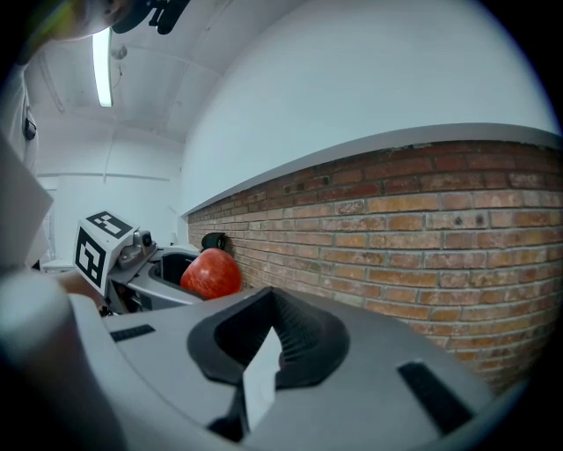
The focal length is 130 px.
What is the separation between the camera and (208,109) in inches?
44.53

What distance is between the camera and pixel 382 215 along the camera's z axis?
0.360 meters

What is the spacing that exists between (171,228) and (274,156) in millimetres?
2367

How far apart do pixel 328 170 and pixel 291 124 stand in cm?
22.0

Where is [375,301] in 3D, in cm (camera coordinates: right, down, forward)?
(32.2, 26.3, 35.9)

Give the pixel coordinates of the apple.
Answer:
[210, 274]

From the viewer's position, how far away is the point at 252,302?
0.082m

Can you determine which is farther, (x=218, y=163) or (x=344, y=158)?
(x=218, y=163)

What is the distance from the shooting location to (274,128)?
472mm

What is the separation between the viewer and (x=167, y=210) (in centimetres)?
187.1

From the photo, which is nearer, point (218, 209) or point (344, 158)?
point (344, 158)

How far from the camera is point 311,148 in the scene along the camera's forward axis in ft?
1.219

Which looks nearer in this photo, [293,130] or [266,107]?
[293,130]

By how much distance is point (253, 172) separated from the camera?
55.9cm

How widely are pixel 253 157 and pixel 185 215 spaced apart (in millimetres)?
1899

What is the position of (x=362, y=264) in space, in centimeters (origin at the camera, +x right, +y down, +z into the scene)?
(27.9, 13.6, 39.8)

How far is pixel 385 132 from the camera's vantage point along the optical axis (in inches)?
9.29

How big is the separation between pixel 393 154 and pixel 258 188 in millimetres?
654
